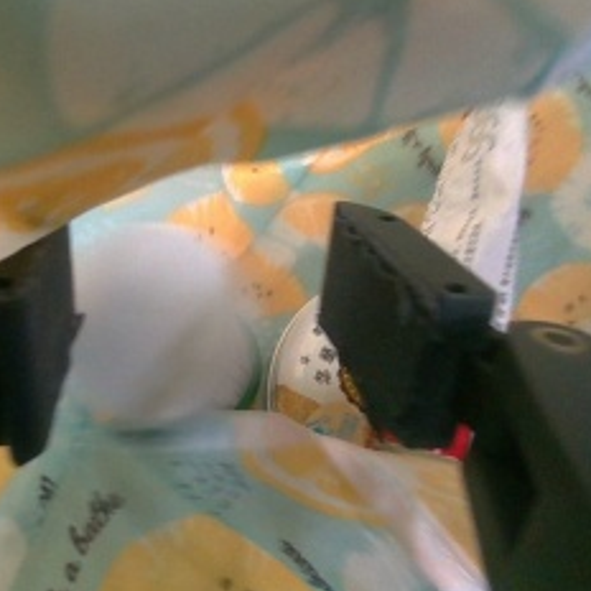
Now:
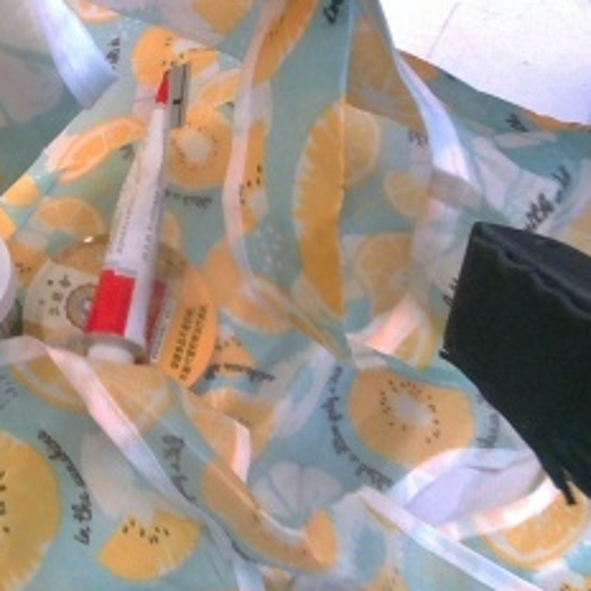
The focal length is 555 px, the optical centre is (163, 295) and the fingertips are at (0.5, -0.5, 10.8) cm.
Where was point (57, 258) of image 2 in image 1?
[320, 293]
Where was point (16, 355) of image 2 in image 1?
[254, 439]
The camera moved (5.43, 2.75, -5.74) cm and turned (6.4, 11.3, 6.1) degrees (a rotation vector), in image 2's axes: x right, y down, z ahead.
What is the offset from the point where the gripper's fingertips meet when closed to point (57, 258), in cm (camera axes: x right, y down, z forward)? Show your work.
Same point in image 1: (320, 293)
Lens distortion: small
With the camera's turn undone = (320, 293) rotated by (-6.4, -11.3, -6.1) degrees = (209, 344)
Shift in x = 209 - 57 = 152 px
Pixels from centre = 209 - 163 = 46 px
Depth = (focal length * move right - pixels from centre * move ahead) / shift = (555 * 5.43 - 46 * (-5.74)) / 152 = (3013.65 - (-264.04)) / 152 = 3277.69 / 152 = 21.6 cm
Right of the camera = (x - centre x) * depth / focal length = (57 - 163) * 21.6 / 555 = -4.1 cm
Down from the camera = (y - centre y) * depth / focal length = (258 - 295) * 21.6 / 555 = -1.4 cm
Offset = (right, down, depth) - fingertips = (-4.1, -1.4, 21.6) - (0.5, -0.5, 10.8) = (-4.6, -0.9, 10.8) cm
Between the fingers? no
